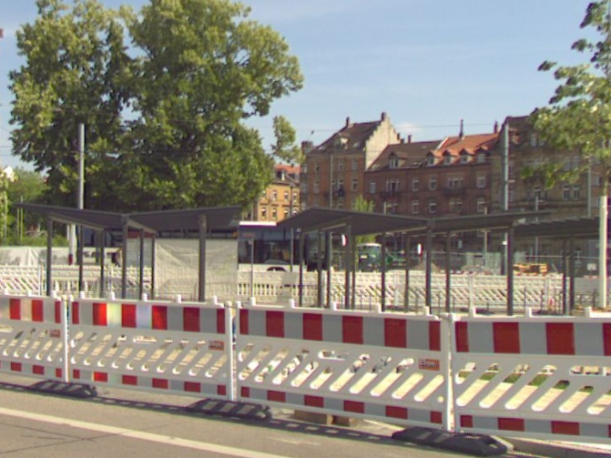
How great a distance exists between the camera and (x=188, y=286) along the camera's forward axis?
27.3m

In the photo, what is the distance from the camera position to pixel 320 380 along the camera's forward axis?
1163 cm

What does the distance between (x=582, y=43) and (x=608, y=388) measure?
4.67 m

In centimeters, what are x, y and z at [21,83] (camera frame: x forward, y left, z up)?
(6094, 1970, 996)

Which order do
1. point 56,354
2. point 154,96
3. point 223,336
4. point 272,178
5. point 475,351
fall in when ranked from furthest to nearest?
point 272,178 → point 154,96 → point 56,354 → point 223,336 → point 475,351

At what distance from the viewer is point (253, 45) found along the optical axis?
59.4 m

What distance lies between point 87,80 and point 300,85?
15089mm

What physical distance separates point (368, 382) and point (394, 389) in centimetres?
73

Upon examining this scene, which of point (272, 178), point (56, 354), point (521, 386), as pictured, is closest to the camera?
point (521, 386)

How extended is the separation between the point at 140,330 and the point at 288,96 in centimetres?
5372

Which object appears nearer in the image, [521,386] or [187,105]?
[521,386]

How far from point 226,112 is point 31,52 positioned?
1423cm

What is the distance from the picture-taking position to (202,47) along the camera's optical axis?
58678mm

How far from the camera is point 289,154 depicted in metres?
65.3

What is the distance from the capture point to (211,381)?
444 inches

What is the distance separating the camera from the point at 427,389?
448 inches

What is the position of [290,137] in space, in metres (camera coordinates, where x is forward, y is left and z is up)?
(65.08, 1.24, 6.27)

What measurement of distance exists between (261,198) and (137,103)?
11707mm

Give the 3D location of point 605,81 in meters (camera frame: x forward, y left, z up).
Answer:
(14.35, -4.20, 2.08)

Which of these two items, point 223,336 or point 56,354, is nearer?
point 223,336

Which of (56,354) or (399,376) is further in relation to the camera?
(56,354)

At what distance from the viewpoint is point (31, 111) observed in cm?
6274

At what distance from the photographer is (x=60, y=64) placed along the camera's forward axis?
62.9 metres
